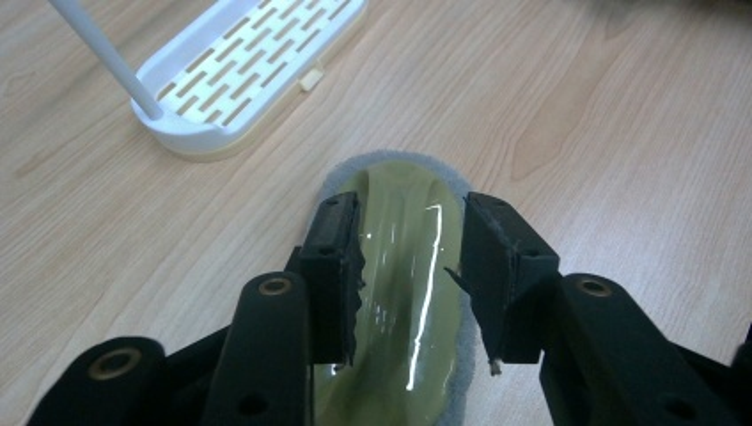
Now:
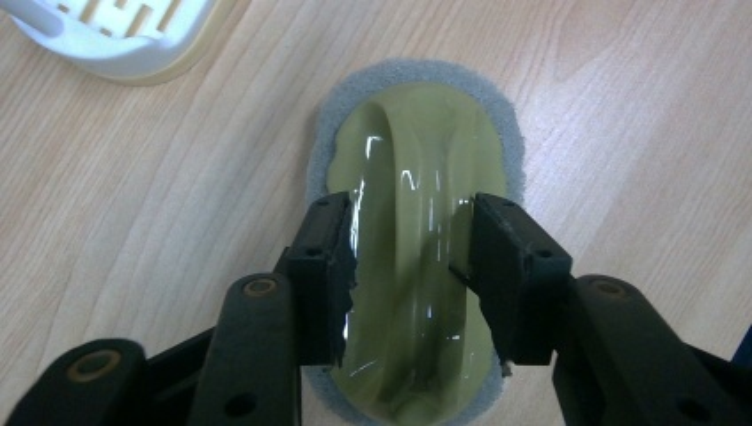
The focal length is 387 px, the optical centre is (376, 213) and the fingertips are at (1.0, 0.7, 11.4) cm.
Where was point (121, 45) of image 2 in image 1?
[196, 127]
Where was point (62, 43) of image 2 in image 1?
[159, 124]
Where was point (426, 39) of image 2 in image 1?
[412, 146]
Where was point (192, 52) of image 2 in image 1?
[242, 141]
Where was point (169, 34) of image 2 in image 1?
[229, 127]
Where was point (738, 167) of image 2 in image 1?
[677, 255]
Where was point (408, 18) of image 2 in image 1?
[400, 132]
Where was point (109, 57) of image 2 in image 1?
[185, 134]
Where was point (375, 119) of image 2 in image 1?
[362, 183]
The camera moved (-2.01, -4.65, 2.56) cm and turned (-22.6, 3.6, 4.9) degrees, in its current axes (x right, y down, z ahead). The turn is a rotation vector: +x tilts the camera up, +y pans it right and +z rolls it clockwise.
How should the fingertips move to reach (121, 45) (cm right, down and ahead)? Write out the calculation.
In image 1: (196, 127)
Lens distortion: small
Without the rotation = (196, 127) rotated by (22.6, -3.6, -4.9) degrees = (112, -44)
Parallax in y = -44 − 45 = -89 px
Pixels from centre = -44 − 213 = -257 px
Depth = (focal length × move down − pixels from centre × move ahead) ÷ parallax = (387 × (-4.65) − (-257) × 2.56) ÷ (-89) = (-1799.55 − (-657.92)) ÷ (-89) = -1141.63 ÷ (-89) = 12.8 cm
Right of the camera = (x − centre x) × depth ÷ focal length = (121 − 376) × 12.8 ÷ 387 = -8.4 cm
Down from the camera = (y − centre y) × depth ÷ focal length = (45 − 213) × 12.8 ÷ 387 = -5.6 cm
From the fingertips = (right, down, depth) − fingertips = (-8.4, -5.6, 12.8) − (1.0, 0.7, 11.4) = (-9.4, -6.3, 1.4) cm
Between the fingers? no
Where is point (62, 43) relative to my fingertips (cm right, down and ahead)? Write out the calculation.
In image 1: (159, 124)
Lens distortion: small
Without the rotation = (159, 124) rotated by (22.6, -3.6, -4.9) degrees = (64, -45)
Parallax in y = -45 − 43 = -88 px
Pixels from centre = -45 − 213 = -258 px
Depth = (focal length × move down − pixels from centre × move ahead) ÷ parallax = (387 × (-4.65) − (-258) × 2.56) ÷ (-88) = (-1799.55 − (-660.48)) ÷ (-88) = -1139.07 ÷ (-88) = 12.9 cm
Right of the camera ≈ -10.6 cm
Down from the camera ≈ -5.8 cm
From the fingertips = (right, down, depth) − fingertips = (-10.6, -5.8, 12.9) − (1.0, 0.7, 11.4) = (-11.6, -6.5, 1.5) cm
Between the fingers? no
